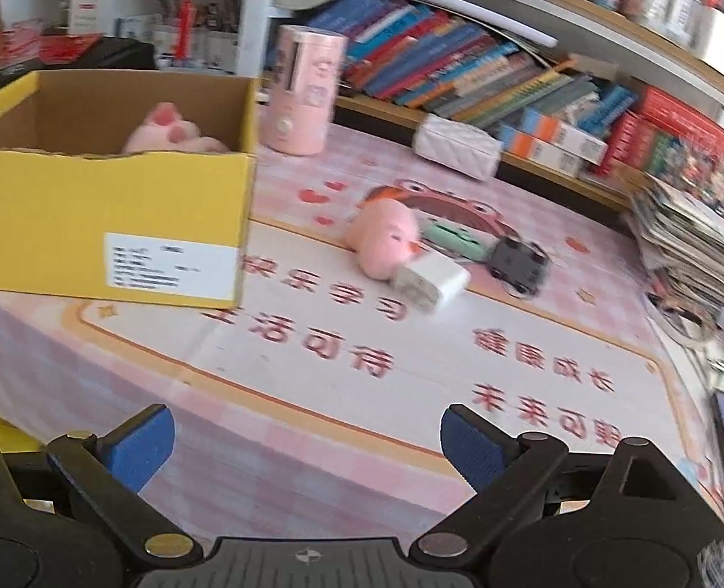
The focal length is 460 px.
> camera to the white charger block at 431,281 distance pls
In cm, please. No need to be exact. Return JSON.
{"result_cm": 36}
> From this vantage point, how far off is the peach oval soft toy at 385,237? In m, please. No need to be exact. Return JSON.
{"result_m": 0.37}
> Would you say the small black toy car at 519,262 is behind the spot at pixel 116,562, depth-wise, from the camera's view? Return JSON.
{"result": true}
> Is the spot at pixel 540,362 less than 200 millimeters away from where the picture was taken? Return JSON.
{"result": false}
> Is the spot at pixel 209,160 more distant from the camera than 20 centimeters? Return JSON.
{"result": true}
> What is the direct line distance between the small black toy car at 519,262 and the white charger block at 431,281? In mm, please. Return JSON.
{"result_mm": 120}
